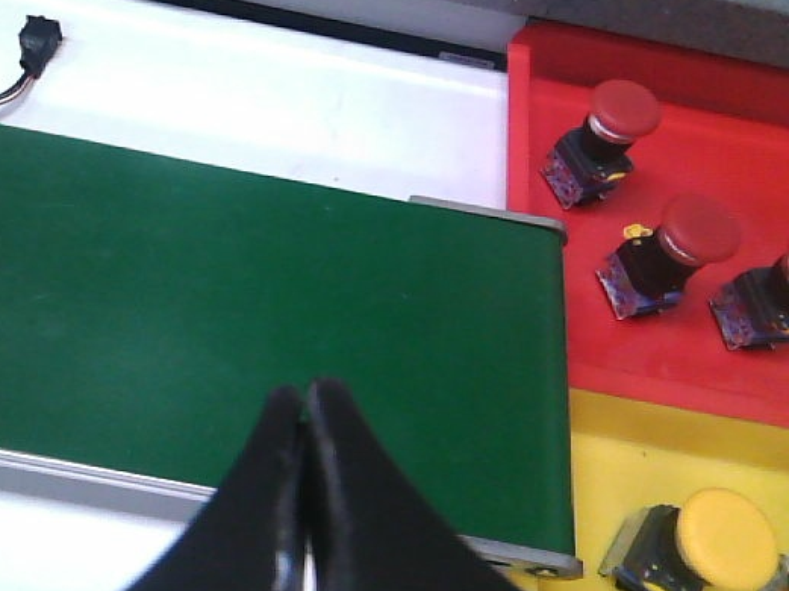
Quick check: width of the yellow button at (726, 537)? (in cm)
3.7
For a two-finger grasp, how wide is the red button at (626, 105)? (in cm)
3.5
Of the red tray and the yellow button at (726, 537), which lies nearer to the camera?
yellow button
